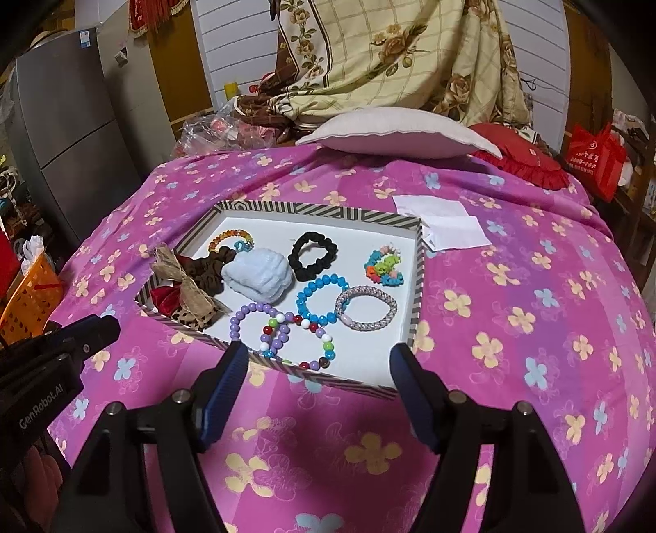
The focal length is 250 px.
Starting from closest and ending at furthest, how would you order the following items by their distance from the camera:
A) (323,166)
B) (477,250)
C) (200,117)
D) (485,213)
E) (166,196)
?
(477,250)
(485,213)
(323,166)
(166,196)
(200,117)

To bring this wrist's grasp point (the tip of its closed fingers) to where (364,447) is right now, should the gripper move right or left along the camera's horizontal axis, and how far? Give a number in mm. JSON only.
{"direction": "right", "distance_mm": 39}

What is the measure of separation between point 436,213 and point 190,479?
0.417 metres

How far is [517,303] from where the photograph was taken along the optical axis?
0.237 meters

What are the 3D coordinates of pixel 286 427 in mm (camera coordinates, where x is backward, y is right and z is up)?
(-193, -26, -129)

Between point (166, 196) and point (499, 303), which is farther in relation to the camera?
point (166, 196)

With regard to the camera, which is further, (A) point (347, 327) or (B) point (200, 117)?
(B) point (200, 117)

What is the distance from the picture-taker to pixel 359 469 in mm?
161

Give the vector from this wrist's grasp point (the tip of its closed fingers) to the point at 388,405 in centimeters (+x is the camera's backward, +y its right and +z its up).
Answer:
(-6.5, 6.2, -7.3)

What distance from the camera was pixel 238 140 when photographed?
796 millimetres

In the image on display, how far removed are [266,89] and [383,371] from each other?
41.90 inches

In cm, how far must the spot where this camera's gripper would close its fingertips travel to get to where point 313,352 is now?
11.4

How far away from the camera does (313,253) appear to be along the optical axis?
1.087ft

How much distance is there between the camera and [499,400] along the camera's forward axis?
17.2cm

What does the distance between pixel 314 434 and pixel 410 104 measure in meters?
0.891

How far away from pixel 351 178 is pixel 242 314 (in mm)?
347

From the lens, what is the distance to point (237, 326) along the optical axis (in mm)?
262

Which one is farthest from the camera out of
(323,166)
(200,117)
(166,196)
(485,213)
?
(200,117)

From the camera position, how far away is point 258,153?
66.9 centimetres

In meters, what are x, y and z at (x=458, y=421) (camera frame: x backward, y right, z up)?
(-0.060, 0.044, -0.044)

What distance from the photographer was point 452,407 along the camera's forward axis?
6.7 cm

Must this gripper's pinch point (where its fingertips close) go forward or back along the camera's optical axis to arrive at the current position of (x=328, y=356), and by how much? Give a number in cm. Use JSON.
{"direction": "forward", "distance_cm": 10.0}

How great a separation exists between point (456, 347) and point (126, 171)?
64.91 inches

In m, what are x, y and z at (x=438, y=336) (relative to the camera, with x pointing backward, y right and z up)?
(-0.231, 0.125, -0.057)

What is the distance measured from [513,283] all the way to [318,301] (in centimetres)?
26.1

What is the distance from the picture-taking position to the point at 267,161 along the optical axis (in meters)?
0.593

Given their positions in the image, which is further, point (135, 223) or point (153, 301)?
point (135, 223)
